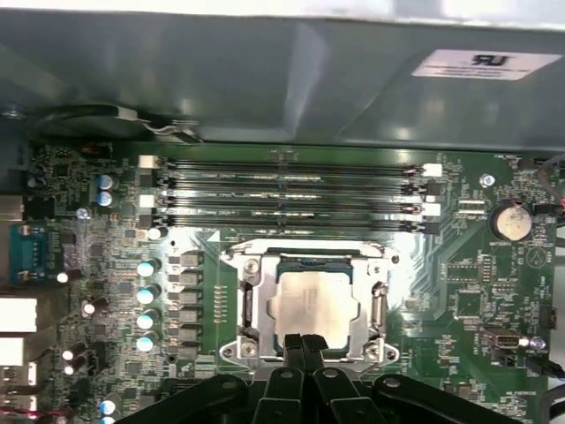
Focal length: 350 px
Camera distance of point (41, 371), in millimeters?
It's about 186 millimeters away.

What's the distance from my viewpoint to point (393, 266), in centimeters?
I'd estimate 20.0 centimeters.

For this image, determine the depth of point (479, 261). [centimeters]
It's roughly 20.2 centimeters from the lens.

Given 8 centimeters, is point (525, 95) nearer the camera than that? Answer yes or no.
No

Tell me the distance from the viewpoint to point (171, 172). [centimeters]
19.0 centimeters, roughly.

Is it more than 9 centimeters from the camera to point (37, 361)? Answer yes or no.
Yes

